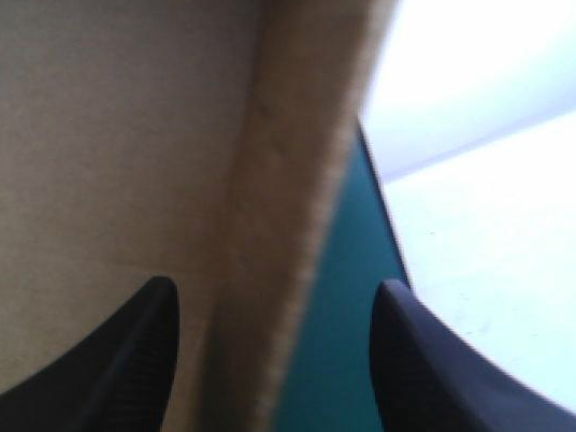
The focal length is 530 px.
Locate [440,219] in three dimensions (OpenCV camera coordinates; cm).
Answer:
(7.8, 0.2, 27.8)

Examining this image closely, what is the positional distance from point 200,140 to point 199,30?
0.111ft

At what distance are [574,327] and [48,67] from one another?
283 mm

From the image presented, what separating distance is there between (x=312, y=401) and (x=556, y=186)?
0.582ft

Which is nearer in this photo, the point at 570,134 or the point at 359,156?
the point at 359,156

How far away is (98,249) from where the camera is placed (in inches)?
6.67

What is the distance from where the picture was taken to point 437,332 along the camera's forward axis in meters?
0.097

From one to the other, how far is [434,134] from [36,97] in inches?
7.44

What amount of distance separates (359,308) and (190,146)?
80 millimetres

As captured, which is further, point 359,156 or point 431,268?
point 431,268

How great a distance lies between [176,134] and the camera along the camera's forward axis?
165mm

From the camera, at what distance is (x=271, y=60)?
0.525ft

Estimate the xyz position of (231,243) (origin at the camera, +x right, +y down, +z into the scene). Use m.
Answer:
(-0.018, 0.009, 0.172)

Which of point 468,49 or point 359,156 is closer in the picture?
point 359,156

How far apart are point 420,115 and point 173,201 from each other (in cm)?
15.0

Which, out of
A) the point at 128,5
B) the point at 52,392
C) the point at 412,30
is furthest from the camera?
the point at 412,30

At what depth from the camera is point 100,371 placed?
8.1 centimetres

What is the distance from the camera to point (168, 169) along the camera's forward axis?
0.167 meters

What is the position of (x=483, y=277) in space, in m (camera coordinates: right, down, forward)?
(0.101, 0.032, 0.285)

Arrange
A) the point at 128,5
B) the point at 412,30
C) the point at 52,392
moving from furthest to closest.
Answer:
1. the point at 412,30
2. the point at 128,5
3. the point at 52,392

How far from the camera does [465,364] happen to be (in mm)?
87

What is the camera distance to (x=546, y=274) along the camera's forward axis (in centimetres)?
28.9

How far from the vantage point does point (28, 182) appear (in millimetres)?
162
